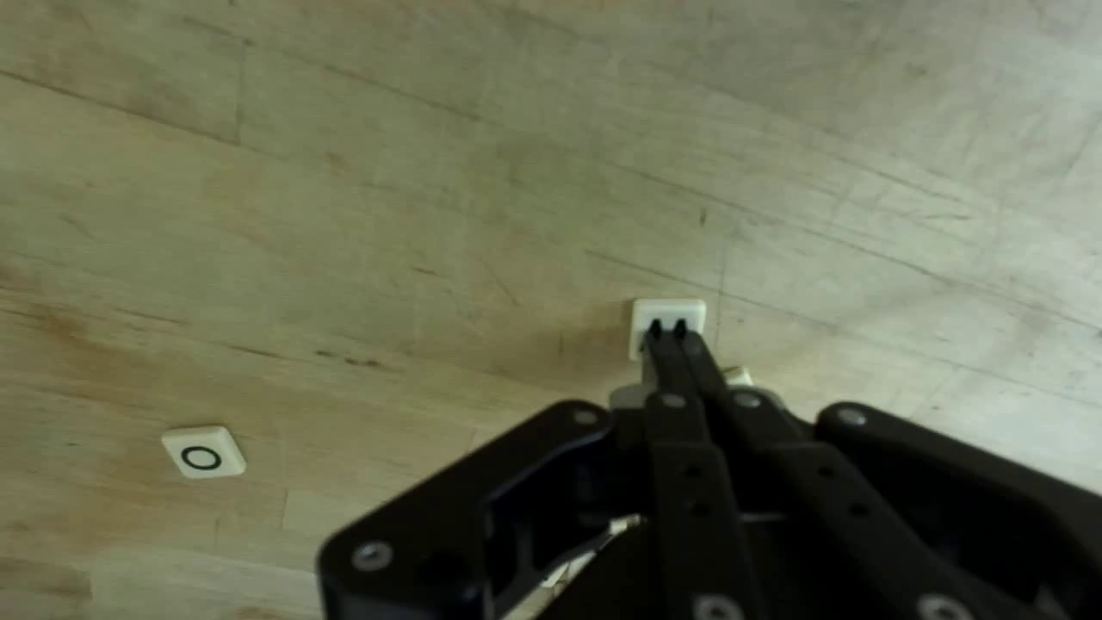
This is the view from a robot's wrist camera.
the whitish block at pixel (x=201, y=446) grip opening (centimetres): 2.0
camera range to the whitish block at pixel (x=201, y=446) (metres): 0.190
